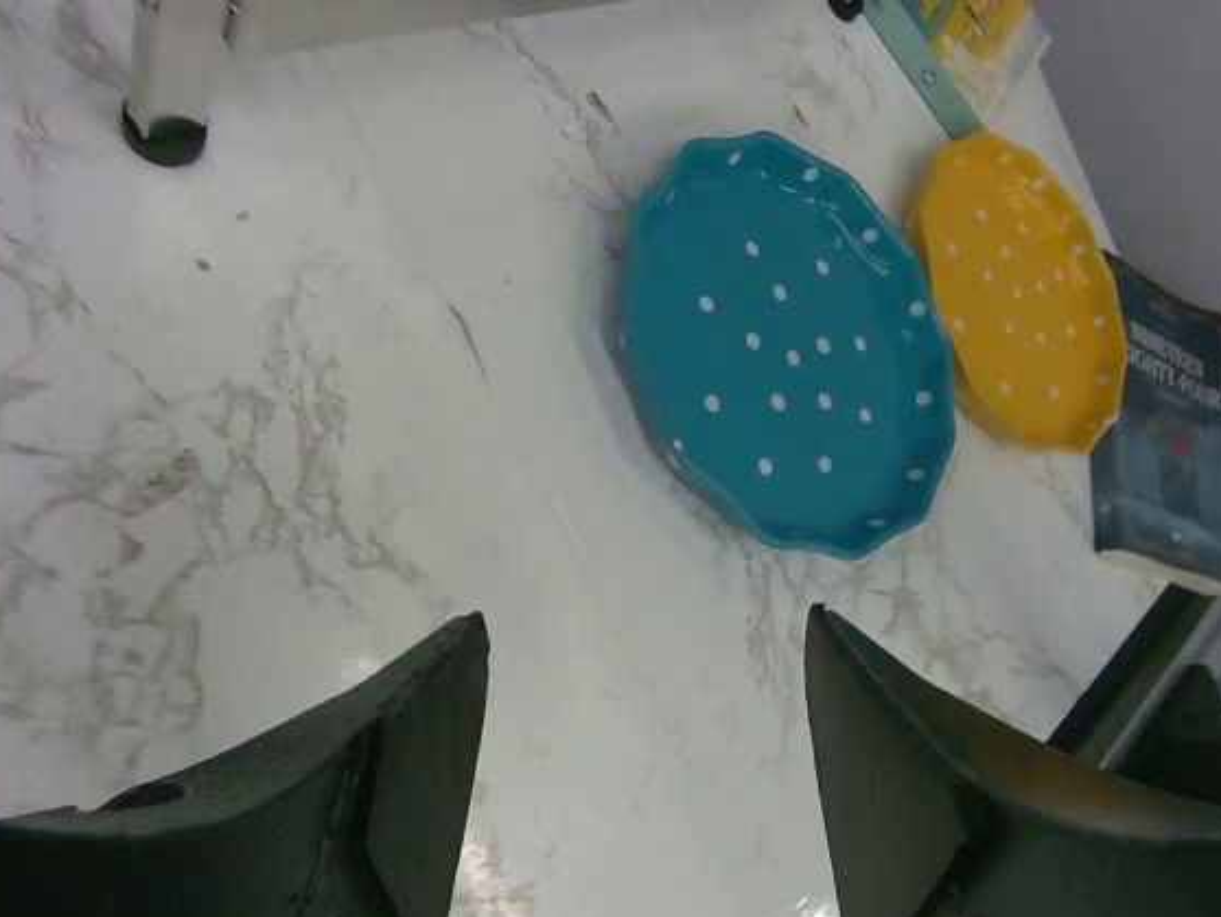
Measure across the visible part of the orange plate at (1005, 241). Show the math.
True size ≈ 19.1 cm
Edge pixels: (972, 135), (1071, 448)
Size in the image = √((1071 − 972)² + (448 − 135)²) = 328 px
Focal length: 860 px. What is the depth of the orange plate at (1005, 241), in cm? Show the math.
Depth = focal length × true size / size in the image = 860 × 19.1 / 328 = 50.1 cm
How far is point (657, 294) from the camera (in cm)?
35.0
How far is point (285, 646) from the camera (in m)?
0.260
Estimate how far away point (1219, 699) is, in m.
0.564
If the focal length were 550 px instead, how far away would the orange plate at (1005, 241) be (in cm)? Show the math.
Depth = focal length × true size / size in the image = 550 × 19.1 / 328 = 32.0 cm
